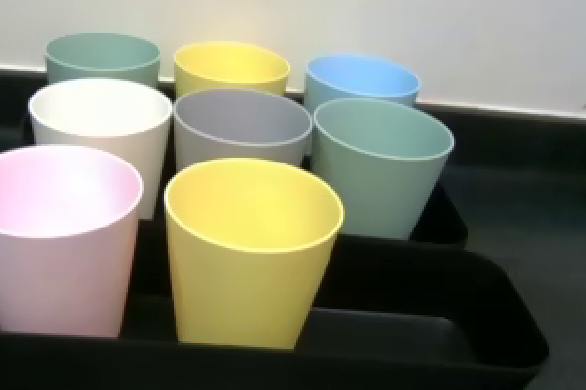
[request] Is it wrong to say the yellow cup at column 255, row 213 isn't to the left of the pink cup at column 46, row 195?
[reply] No.
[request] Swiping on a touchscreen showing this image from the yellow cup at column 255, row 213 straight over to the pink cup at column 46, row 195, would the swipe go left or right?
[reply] Left.
